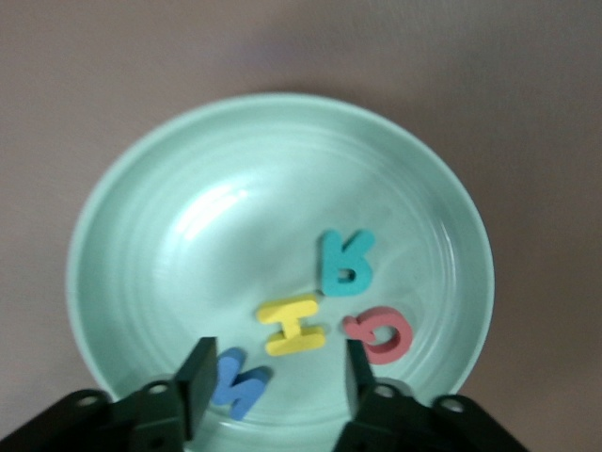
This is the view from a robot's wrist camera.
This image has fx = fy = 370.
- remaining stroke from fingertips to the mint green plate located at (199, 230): 2.4 cm.
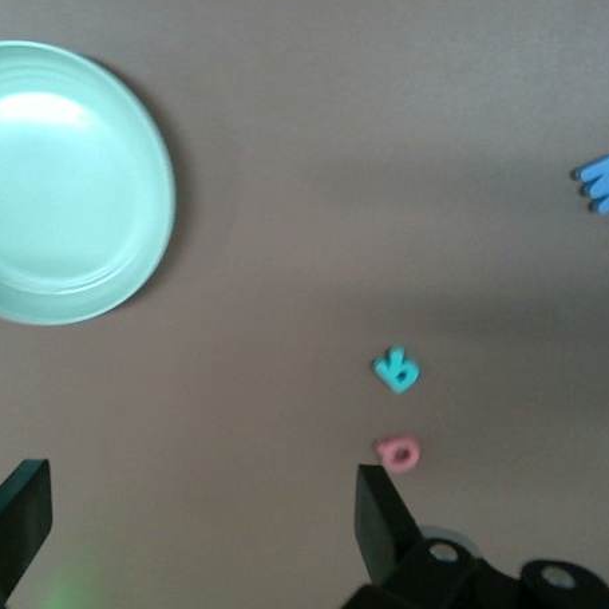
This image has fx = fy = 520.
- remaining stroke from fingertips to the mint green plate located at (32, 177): 22.9 cm.
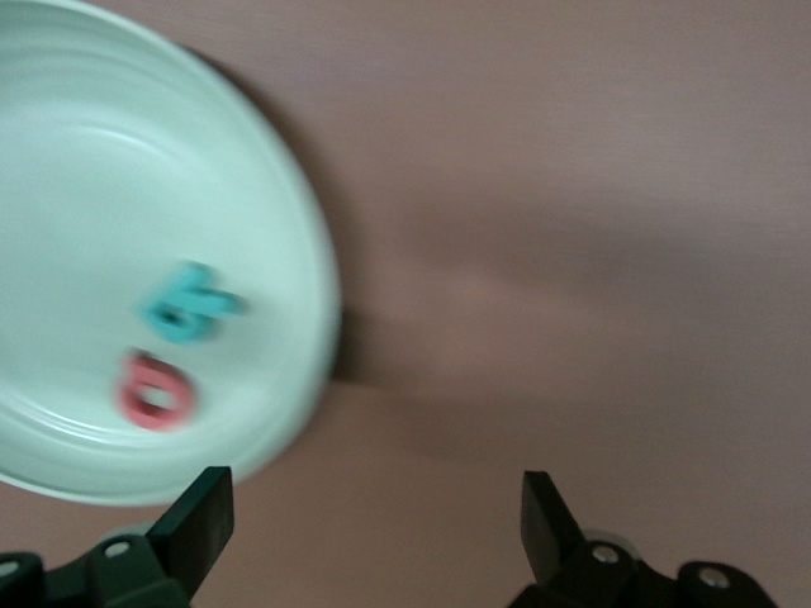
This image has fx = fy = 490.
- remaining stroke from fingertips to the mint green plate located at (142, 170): 3.7 cm.
